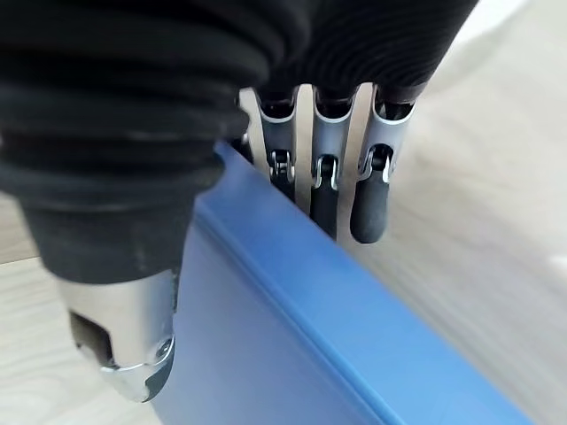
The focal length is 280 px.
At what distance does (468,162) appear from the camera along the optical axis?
0.142m

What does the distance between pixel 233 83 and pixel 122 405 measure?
262 millimetres

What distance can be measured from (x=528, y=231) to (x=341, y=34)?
13.6 cm

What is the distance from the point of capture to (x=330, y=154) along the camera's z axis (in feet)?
0.446

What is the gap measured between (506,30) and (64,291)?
191mm

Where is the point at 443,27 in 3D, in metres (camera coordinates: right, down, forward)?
(0.039, -0.045, 0.063)

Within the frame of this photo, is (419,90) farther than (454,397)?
Yes

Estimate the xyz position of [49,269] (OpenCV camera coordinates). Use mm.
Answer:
(-48, 9, 61)

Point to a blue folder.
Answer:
(266, 336)

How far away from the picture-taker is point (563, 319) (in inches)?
5.23

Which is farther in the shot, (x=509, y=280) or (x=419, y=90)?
(x=509, y=280)

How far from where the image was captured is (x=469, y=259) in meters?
0.152

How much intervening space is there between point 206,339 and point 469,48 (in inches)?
7.19

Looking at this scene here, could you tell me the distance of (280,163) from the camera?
0.142 metres

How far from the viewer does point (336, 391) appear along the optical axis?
8.1cm

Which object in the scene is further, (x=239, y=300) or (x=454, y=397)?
(x=239, y=300)

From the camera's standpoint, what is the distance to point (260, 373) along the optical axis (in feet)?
0.345

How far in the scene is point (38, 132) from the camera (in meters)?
0.044
